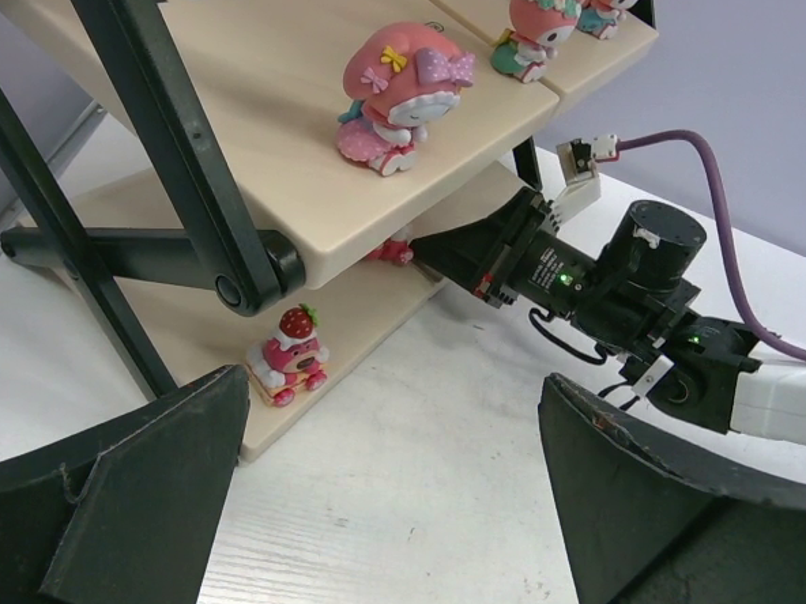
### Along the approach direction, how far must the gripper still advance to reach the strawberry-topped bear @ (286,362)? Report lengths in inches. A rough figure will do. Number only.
5

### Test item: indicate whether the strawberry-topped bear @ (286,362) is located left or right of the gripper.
left

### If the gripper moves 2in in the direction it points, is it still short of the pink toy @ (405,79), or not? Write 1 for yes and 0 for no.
1

